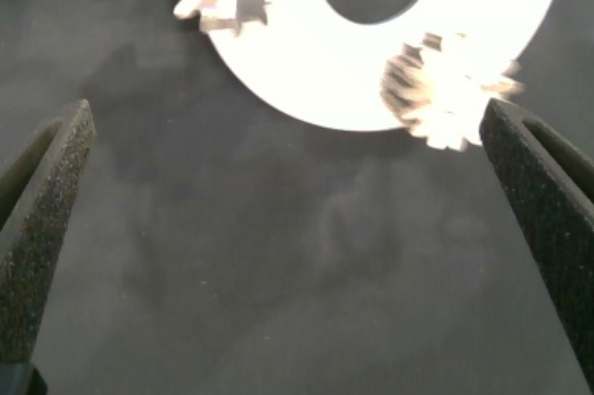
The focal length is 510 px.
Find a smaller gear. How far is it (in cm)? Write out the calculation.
Location: (445, 77)
Endpoints: (410, 133), (479, 43)
Span in pixels = sqrt((479 - 410)^2 + (133 - 43)^2) = 113 px
True span ≈ 4.4 cm
Depth = focal length * true span / span in pixels = 510 * 4.4 / 113 = 19.9 cm
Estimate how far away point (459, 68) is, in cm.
19.2
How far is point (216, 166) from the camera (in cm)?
23.0
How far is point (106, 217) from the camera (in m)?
0.238
